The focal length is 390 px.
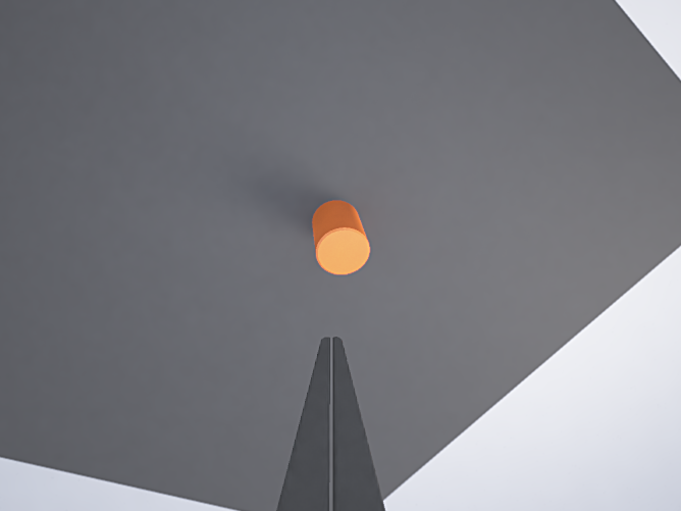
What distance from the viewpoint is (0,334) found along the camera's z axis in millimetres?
292

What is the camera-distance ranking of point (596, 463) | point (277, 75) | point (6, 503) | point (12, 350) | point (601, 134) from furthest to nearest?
point (596, 463)
point (6, 503)
point (12, 350)
point (601, 134)
point (277, 75)

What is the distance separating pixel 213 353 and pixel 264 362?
0.142 ft

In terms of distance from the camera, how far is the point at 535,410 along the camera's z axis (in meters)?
1.75

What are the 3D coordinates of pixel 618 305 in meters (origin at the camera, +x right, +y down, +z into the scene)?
(1.040, 0.186, 1.477)

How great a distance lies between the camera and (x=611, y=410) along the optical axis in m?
1.82

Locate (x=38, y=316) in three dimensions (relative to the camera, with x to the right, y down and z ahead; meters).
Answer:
(-0.223, 0.045, 0.289)

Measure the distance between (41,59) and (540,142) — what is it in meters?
0.30

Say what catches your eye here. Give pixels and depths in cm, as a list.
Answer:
- cylinder [339,238]: 23.4 cm

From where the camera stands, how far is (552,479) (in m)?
2.07

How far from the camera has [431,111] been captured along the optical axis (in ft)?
0.81

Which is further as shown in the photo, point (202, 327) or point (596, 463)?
point (596, 463)

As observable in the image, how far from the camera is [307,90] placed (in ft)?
0.76

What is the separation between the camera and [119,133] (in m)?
0.23

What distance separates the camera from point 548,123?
259 millimetres

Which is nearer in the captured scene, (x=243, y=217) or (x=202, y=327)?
(x=243, y=217)

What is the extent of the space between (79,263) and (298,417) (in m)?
0.23

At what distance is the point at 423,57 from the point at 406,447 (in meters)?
0.38
